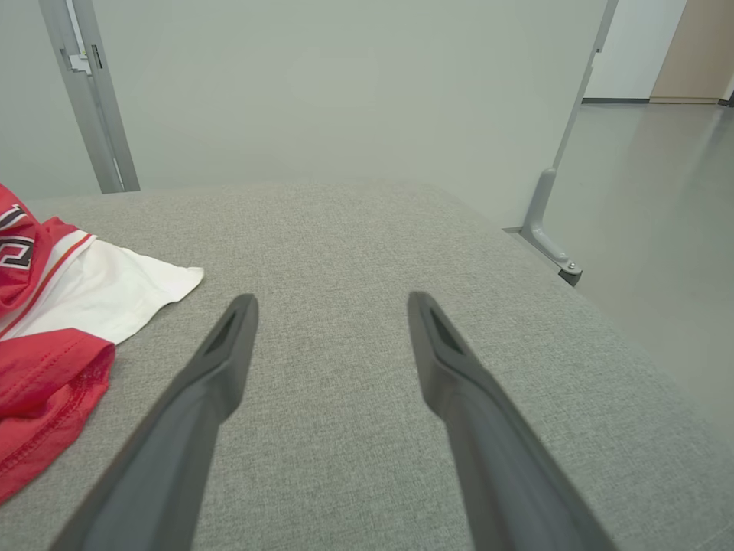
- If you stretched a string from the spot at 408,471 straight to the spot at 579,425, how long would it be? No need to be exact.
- 11 cm
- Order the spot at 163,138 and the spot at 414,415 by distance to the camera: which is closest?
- the spot at 414,415
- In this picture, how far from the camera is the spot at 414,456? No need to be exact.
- 20 cm
